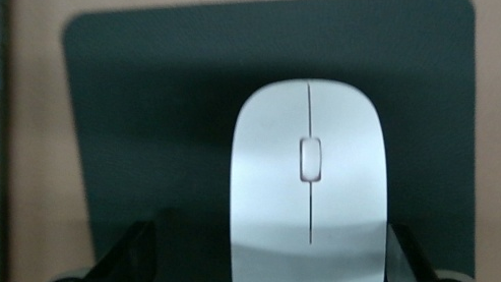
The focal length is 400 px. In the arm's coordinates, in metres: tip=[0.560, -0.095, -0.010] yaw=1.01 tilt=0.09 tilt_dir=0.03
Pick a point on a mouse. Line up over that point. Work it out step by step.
Mouse: at (309, 194)
Where the gripper would land: (272, 232)
Error right in the image ≈ 0.014 m
Error up in the image ≈ 0.022 m
Image right, in the arm's axes = (cos(yaw), sin(yaw)) = (cos(1.01), sin(1.01)) = (0.532, 0.847)
Image up, in the arm's axes = (-sin(yaw), cos(yaw)) = (-0.847, 0.532)
Move = error right × image right + error up × image up = 0.014 × (0.532, 0.847) + 0.022 × (-0.847, 0.532) = (-0.011, 0.024) m
New position = tip + move = (0.560, -0.095) + (-0.011, 0.024) = (0.549, -0.071) m
Distance to move = √((-0.011)² + 0.024²) = 0.026 m
Lined up before the move (within 0.02 m)? 0.026 ≥ 0.02, so no
